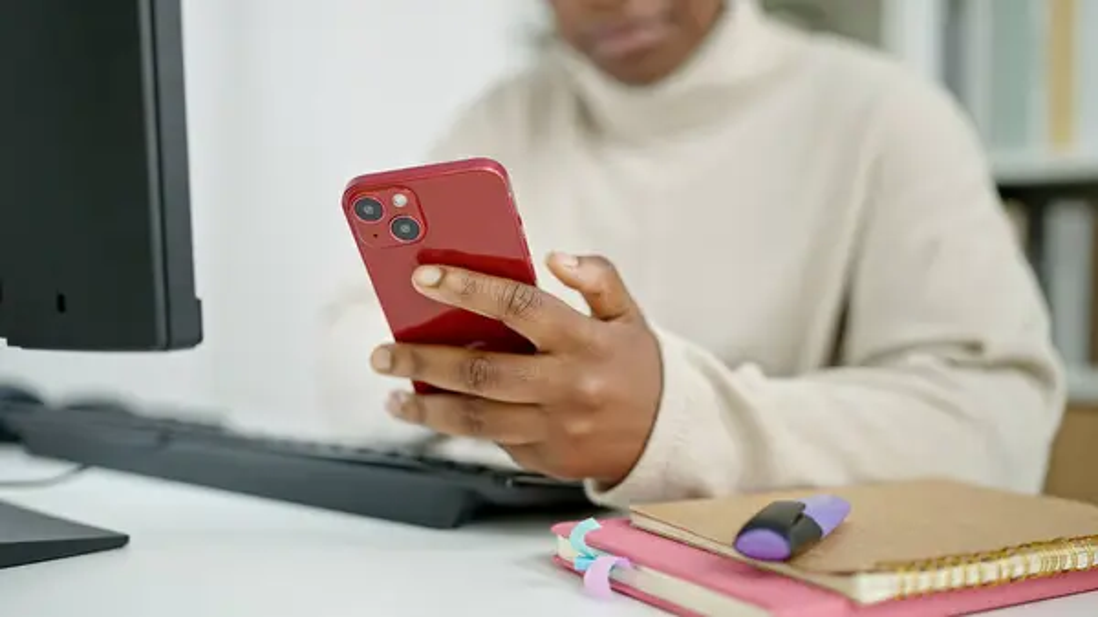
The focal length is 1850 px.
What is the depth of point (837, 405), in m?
0.98
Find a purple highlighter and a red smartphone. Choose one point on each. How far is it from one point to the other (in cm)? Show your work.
Purple highlighter: at (791, 528), depth ≈ 75.8 cm
Red smartphone: at (440, 238), depth ≈ 83.3 cm
Difference across the image ≈ 19.2 cm
Depth difference = 83.3 - 75.8 = 7.5 cm
Straight-line distance = √(difference across the image² + depth difference²) = √(19.2² + 7.5²) = 20.6 cm
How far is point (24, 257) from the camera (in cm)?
89.4
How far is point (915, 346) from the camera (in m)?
1.09
